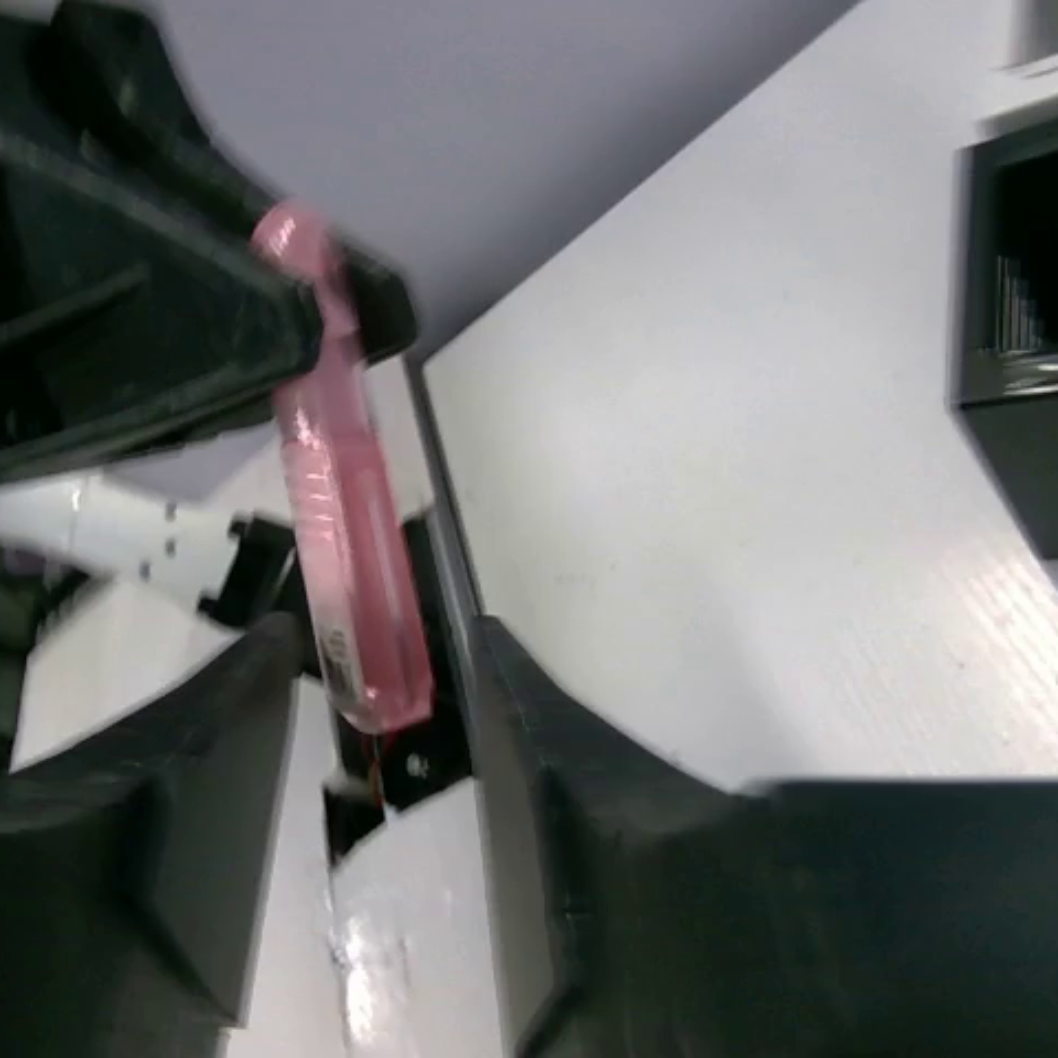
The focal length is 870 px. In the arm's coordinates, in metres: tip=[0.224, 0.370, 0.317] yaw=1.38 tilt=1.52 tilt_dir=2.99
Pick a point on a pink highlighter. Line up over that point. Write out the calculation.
Pink highlighter: pixel (353, 552)
Where the gripper would land: (379, 633)
Gap right in the picture ≈ 0.012 m (as if seen from straight overhead; perspective puts the point's pixel left of the landing spot)
Gap up in the picture ≈ 0.003 m
Picture right, in the arm's axes = (cos(yaw), sin(yaw)) = (cos(1.38), sin(1.38)) = (0.190, 0.982)
Picture up, in the arm's axes = (-sin(yaw), cos(yaw)) = (-0.982, 0.190)
Move = gap right × picture right + gap up × picture up = 0.012 × (0.190, 0.982) + 0.003 × (-0.982, 0.190) = (-0.001, 0.012) m
New position = tip + move = (0.224, 0.370) + (-0.001, 0.012) = (0.223, 0.382) m
Distance to move = √((-0.001)² + 0.012²) = 0.012 m
Already lined up (within 0.02 m)? 0.012 < 0.02, so yes
